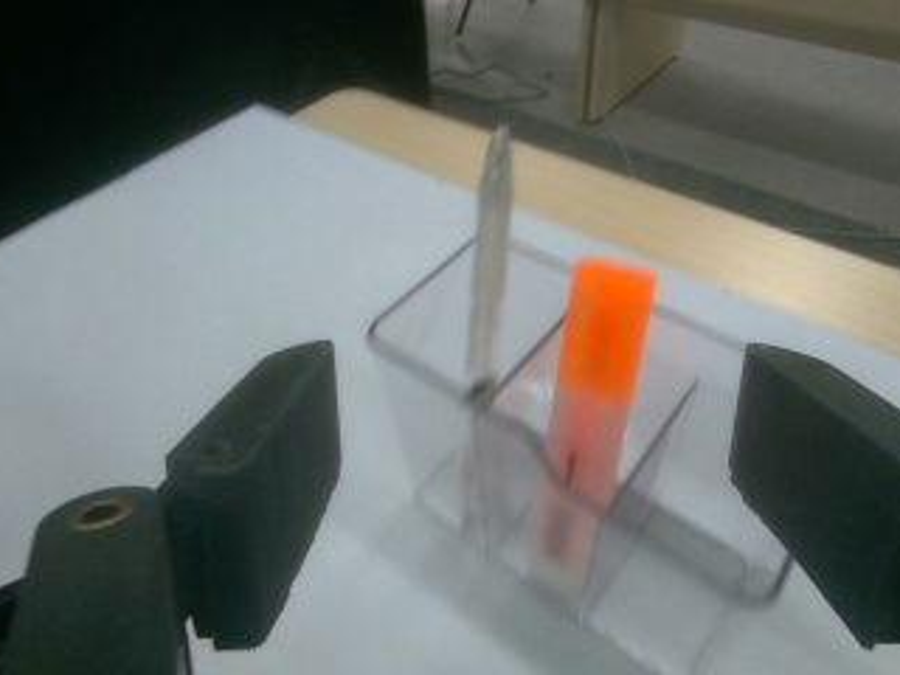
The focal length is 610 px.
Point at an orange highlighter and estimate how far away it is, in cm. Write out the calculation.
Location: (594, 392)
Edge pixels: (552, 421), (624, 436)
Apparent size = sqrt((624 - 552)^2 + (436 - 421)^2) = 74 px
Real size: about 2.3 cm
Depth = focal length * real size / apparent size = 610 * 2.3 / 74 = 19.0 cm
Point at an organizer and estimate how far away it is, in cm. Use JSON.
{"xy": [673, 561], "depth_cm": 15.0}
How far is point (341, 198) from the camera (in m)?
0.408
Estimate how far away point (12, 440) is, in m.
0.285
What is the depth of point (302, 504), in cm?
8.2
